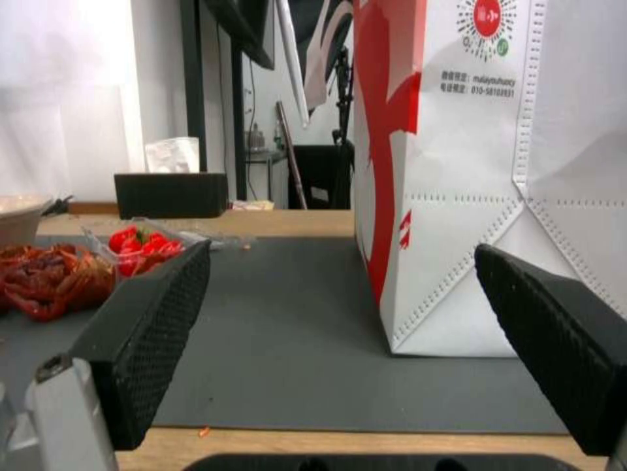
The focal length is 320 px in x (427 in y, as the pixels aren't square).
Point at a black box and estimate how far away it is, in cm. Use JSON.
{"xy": [151, 195], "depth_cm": 73.8}
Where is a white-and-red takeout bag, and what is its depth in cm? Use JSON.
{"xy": [490, 102], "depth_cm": 22.8}
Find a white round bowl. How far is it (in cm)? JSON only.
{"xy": [20, 211], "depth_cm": 40.7}
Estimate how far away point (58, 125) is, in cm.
82.5
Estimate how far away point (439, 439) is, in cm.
18.5
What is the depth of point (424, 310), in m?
0.24
